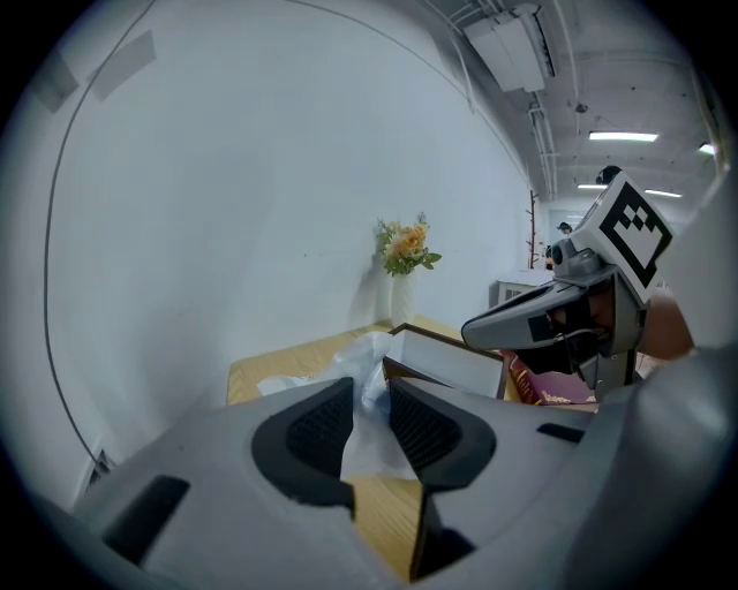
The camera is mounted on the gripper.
### i need the depth for the point at (371, 350)
Give it in millimeters. Roughly is fine. Reply in plain English.
The distance from the camera to the point at (371, 350) is 117mm.

### So how far away from us is the point at (388, 319) in this picture, in millimeters? Roughly is fine. Reply in plain English.
From the lens, the point at (388, 319) is about 575mm away.

### Can you tell if the point at (325, 354) is closer to the camera than the point at (452, 379)?
no

### How much distance separates the camera from the point at (398, 414), in millimeters? Roughly is fine. Reply in plain English.
In camera coordinates, the point at (398, 414) has a depth of 94mm.

### How far is the point at (256, 226) from where the picture was taken, in millimeters? Roughly is fine. Reply in plain English.
From the viewpoint of this photo, the point at (256, 226) is 323mm away.

